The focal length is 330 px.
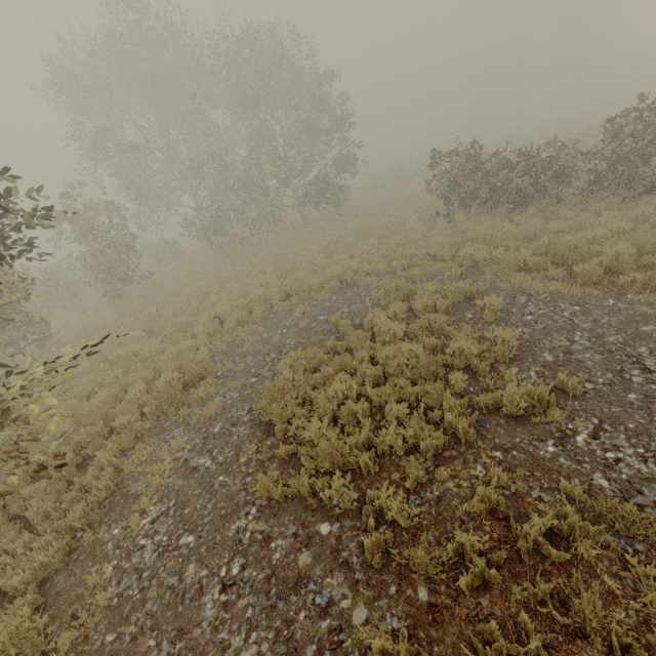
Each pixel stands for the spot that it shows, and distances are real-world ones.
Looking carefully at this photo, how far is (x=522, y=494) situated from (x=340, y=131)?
22760 mm

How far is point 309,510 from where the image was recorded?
495cm

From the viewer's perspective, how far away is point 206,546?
4.86 metres

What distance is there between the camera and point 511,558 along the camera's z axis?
3801mm

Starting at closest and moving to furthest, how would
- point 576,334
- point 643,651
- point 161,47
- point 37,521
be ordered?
point 643,651, point 37,521, point 576,334, point 161,47

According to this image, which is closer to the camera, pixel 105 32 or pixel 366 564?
pixel 366 564

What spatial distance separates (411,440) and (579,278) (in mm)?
7187

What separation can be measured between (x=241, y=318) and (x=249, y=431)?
605cm

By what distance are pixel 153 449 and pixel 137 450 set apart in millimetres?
364

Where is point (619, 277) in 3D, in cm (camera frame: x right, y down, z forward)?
(749, -130, 842)

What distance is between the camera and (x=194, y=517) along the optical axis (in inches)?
211

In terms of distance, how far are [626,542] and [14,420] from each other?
307 inches

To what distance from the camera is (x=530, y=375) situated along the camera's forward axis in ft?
20.6

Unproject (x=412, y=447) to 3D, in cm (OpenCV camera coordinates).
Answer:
(142, 200, 550)

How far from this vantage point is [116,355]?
1103cm

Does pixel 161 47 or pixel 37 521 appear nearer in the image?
pixel 37 521

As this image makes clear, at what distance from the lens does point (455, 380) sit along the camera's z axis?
20.5 ft

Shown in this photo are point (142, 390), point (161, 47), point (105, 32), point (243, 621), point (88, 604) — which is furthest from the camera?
point (161, 47)

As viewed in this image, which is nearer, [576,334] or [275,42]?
[576,334]

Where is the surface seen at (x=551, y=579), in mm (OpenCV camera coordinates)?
(2419, 2718, 3543)

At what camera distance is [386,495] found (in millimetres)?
4441
